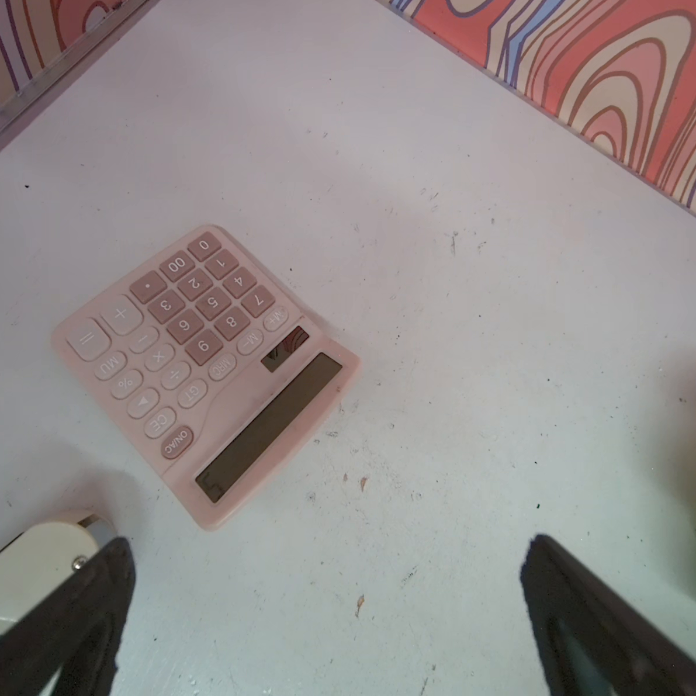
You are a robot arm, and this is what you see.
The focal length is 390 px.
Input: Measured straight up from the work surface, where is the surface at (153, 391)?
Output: It's 2.3 cm up.
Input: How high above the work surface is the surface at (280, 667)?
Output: Its height is 0.0 cm.
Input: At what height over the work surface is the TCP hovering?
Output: The drop is 15.1 cm.
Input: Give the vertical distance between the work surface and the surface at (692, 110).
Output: It's 5.4 cm up.
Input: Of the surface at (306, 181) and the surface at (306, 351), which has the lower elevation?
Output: It's the surface at (306, 181).
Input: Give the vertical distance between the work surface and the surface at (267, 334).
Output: It's 2.4 cm up.
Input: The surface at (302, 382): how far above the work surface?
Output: It's 3.3 cm up.
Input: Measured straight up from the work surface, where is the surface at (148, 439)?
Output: Its height is 2.3 cm.
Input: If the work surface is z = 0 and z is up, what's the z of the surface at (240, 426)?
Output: Its height is 3.0 cm.
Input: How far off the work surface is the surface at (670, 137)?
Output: Its height is 2.6 cm.
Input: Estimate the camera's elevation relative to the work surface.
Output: The camera is at 25.3 cm.
